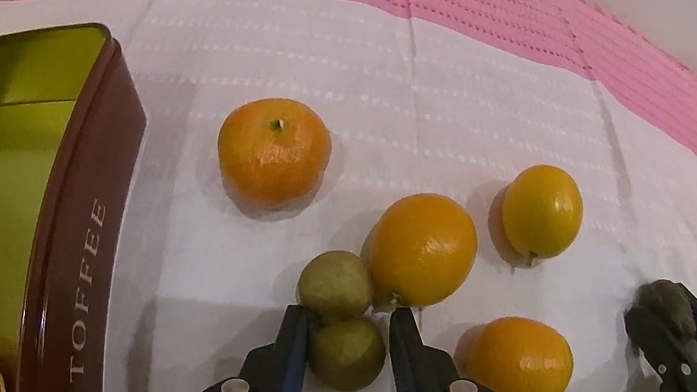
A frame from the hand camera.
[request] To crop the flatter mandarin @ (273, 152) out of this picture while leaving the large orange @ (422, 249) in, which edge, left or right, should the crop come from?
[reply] left
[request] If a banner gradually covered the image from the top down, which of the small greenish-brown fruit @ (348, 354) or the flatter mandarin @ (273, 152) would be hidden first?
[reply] the flatter mandarin
